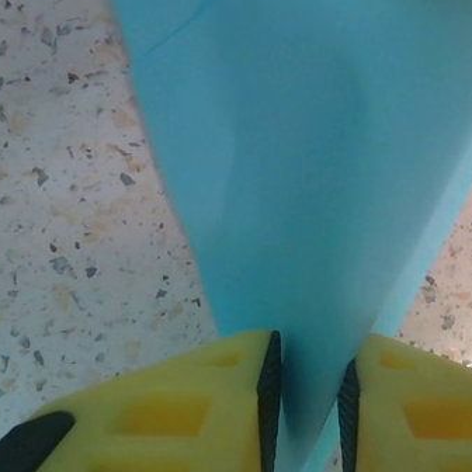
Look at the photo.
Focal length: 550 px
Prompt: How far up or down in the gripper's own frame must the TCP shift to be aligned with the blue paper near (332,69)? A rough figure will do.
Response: You'd move 0.04 meters up.

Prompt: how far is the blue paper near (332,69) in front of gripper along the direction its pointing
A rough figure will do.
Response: The blue paper near (332,69): 0.03 meters.

